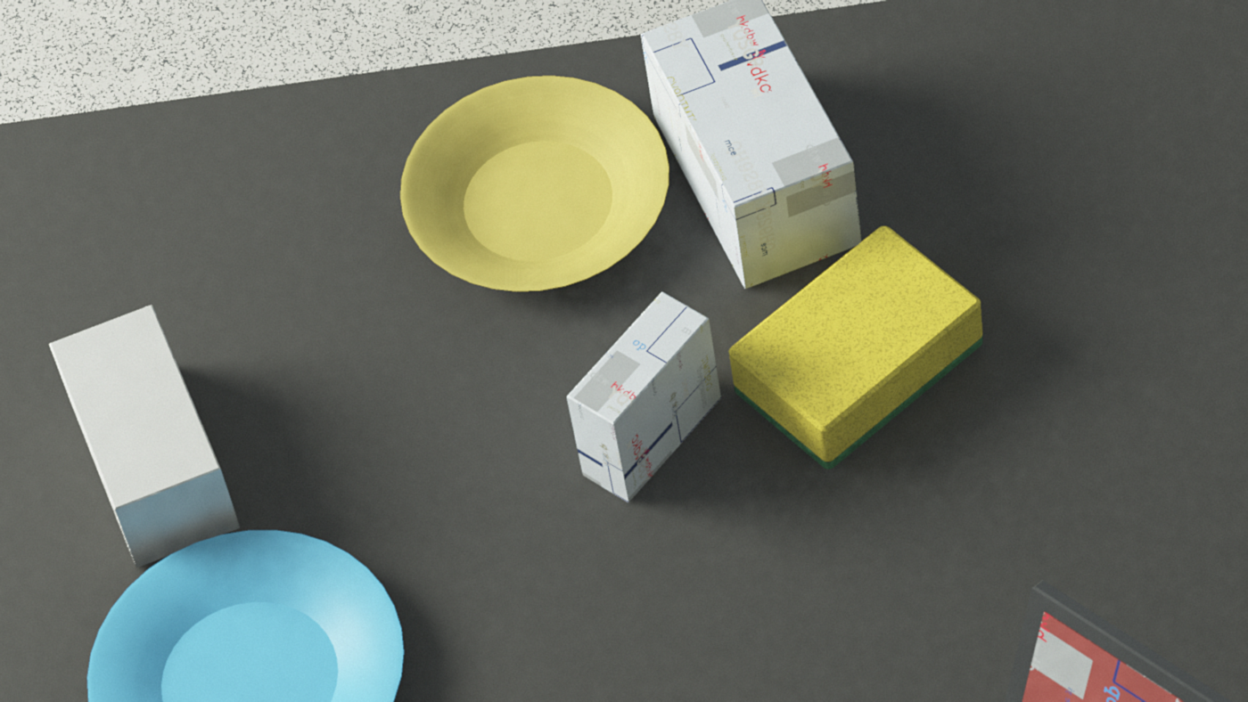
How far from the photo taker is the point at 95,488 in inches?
87.98

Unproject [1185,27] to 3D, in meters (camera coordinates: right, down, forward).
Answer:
(0.309, -0.178, 2.335)

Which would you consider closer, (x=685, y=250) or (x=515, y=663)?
(x=515, y=663)

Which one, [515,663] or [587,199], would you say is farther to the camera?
[587,199]

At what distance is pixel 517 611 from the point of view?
216.3 cm

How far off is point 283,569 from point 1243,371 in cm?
50.7

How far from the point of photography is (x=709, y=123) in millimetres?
2238

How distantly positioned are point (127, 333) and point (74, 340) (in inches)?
1.12

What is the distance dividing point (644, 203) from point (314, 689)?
0.333 meters

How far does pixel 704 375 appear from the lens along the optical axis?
2.194m

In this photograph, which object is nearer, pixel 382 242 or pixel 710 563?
pixel 710 563

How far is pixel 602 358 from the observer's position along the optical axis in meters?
2.158

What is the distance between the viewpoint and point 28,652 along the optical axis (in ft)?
7.152

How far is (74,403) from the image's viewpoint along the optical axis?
7.208 ft

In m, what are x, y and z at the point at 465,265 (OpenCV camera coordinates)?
(-0.085, -0.046, 2.273)

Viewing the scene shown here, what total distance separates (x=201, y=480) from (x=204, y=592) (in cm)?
5.9

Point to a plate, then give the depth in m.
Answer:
(534, 183), 2.315 m

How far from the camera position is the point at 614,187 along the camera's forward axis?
2.307m
